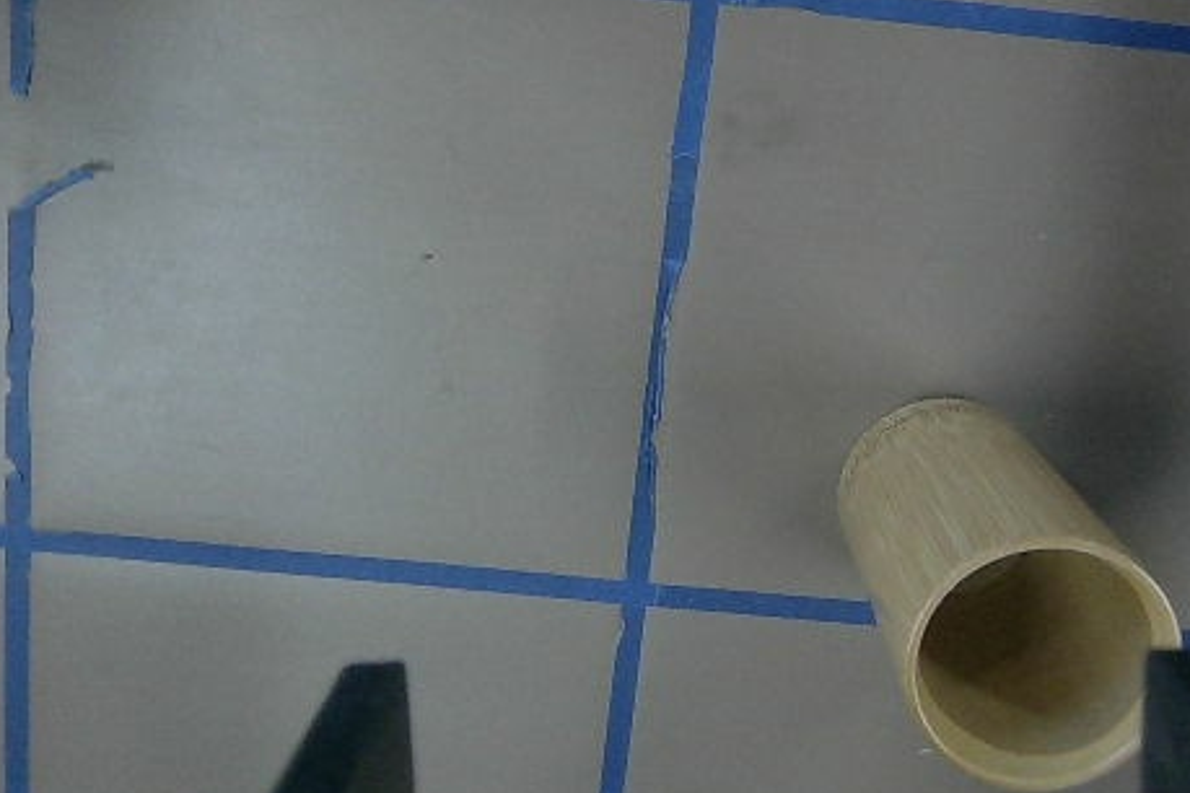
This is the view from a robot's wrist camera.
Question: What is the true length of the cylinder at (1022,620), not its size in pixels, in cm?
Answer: The longest measurement of the cylinder at (1022,620) is around 14.2 centimeters.

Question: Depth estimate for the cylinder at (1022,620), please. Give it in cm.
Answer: The range from the camera to the cylinder at (1022,620) is 43.4 centimeters.

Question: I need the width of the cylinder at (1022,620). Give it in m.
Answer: From the image, the width of the cylinder at (1022,620) is estimated at 0.078 meters.

